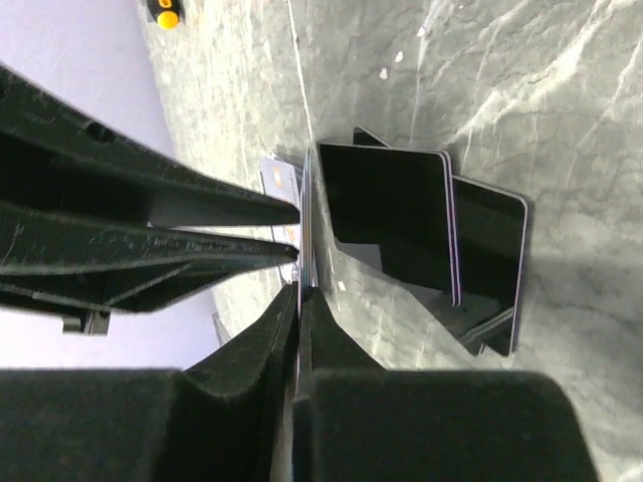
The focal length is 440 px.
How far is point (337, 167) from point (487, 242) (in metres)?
0.087

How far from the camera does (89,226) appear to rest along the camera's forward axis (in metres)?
0.144

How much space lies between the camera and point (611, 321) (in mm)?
104

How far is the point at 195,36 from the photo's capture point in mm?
367

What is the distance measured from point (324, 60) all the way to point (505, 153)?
0.335ft

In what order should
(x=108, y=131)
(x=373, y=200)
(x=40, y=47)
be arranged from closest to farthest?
(x=108, y=131)
(x=373, y=200)
(x=40, y=47)

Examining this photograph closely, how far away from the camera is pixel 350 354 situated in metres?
0.085

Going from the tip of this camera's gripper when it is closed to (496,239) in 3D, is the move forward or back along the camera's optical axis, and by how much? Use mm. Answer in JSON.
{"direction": "back", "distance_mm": 23}

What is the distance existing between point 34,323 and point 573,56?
776mm

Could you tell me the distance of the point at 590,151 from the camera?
0.097 metres

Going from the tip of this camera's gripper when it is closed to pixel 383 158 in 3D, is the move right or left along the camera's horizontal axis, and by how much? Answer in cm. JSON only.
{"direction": "right", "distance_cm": 3.0}

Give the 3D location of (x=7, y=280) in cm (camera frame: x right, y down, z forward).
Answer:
(-10.4, 1.3, 14.3)

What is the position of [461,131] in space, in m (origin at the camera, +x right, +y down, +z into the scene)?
(0.042, -0.033, 0.130)

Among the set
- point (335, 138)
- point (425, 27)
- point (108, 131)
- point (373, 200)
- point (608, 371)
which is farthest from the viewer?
point (335, 138)

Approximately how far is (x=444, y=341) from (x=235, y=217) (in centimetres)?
9.8

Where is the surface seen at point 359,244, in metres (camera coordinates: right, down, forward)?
(0.018, 0.002, 0.203)

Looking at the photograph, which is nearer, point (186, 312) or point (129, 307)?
point (129, 307)

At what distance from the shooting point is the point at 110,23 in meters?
0.619

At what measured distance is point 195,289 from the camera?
19.4cm

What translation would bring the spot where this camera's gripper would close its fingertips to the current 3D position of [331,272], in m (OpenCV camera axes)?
(0.012, 0.000, 0.100)

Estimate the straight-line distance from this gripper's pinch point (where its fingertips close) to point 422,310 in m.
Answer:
0.056

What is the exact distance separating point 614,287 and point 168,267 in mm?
150

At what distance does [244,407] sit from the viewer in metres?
0.045

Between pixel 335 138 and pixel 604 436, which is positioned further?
pixel 335 138

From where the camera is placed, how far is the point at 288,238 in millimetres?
269

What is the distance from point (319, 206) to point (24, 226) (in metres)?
0.138

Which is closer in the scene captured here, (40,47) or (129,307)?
(129,307)
